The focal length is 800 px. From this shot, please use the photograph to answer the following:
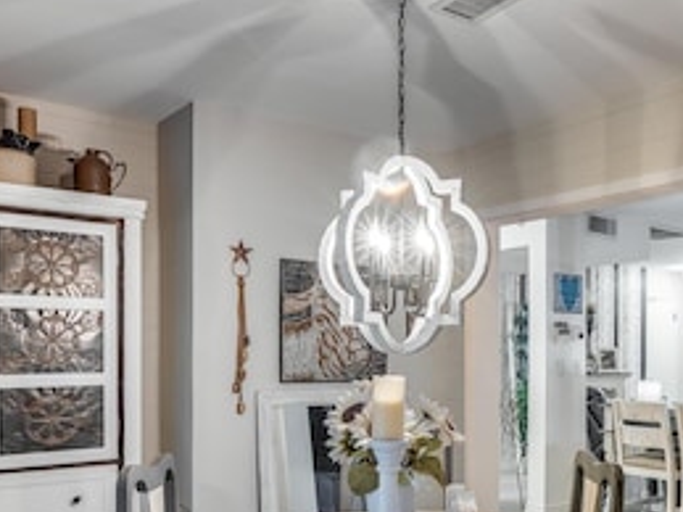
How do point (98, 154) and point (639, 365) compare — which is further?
point (639, 365)

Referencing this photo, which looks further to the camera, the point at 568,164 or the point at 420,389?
the point at 420,389

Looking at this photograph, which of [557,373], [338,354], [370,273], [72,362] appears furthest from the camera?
[557,373]

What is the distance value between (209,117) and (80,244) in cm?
86

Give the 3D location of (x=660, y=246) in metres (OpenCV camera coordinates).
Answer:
(3.04, -0.11, 7.32)

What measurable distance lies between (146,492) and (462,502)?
0.84 m

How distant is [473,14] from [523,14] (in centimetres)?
18

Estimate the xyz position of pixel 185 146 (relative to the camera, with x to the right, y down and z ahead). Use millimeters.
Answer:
(-685, -489, 4138)

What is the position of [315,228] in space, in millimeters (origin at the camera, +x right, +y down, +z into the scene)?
(-107, -128, 4341)

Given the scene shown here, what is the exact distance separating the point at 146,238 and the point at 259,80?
111cm

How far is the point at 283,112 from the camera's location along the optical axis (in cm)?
415

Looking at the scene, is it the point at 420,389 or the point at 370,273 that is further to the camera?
the point at 420,389

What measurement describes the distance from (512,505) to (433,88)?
4444 mm

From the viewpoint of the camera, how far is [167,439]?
4.18 m

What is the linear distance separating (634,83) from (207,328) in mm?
2241

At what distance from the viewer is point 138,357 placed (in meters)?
3.73

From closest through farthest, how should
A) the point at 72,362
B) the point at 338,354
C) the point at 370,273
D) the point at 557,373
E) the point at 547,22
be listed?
the point at 370,273 < the point at 547,22 < the point at 72,362 < the point at 338,354 < the point at 557,373

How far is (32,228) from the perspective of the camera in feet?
11.9

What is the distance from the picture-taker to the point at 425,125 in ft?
13.8

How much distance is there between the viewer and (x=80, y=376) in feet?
11.9

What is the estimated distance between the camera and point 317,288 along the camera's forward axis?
4.31 meters

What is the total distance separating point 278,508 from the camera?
3.94m

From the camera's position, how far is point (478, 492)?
430 centimetres
